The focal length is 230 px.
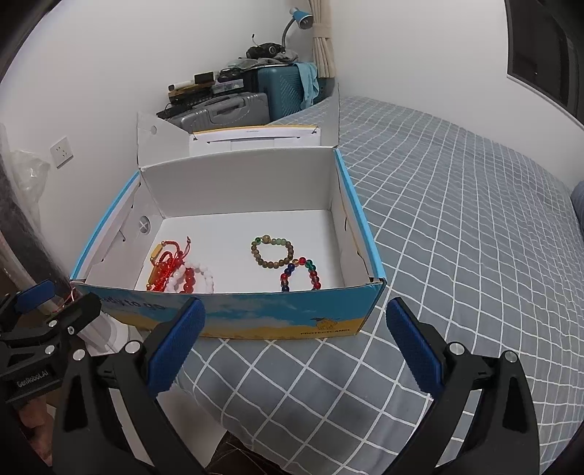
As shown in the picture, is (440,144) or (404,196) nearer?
(404,196)

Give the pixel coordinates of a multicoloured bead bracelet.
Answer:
(299,274)

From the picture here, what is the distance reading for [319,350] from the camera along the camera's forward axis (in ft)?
0.73

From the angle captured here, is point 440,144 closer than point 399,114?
Yes

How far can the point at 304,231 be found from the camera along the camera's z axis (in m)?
0.35

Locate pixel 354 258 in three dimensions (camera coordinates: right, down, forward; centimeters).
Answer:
(5.9, 2.1, 22.9)

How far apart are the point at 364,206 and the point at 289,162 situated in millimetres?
169

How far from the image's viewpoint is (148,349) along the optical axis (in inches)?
2.43

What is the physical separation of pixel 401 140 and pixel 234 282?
77.8cm

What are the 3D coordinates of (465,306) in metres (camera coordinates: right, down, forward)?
(0.236, 0.095, 0.241)

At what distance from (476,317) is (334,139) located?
344mm

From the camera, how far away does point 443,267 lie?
0.967ft

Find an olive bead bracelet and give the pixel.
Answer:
[272, 250]

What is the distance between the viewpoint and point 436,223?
1.226 ft

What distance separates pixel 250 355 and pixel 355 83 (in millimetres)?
1342

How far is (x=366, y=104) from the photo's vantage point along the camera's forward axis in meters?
0.96

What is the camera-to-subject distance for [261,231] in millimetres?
355

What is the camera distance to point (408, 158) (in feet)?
2.00
